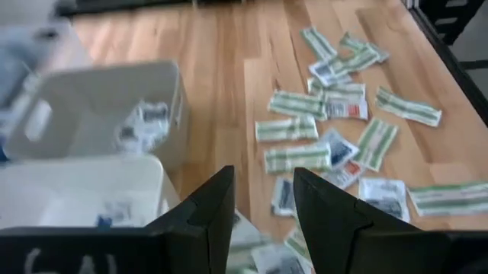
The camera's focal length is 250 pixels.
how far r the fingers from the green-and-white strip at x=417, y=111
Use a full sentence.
Right now, the green-and-white strip at x=417, y=111 is 32.8 cm from the gripper tips.
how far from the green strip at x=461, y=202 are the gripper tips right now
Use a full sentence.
Right now, the green strip at x=461, y=202 is 28.6 cm from the gripper tips.
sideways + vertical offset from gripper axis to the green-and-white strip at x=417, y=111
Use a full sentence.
The sideways and vertical offset from the gripper's axis to the green-and-white strip at x=417, y=111 is 22.7 cm right and 2.4 cm down.
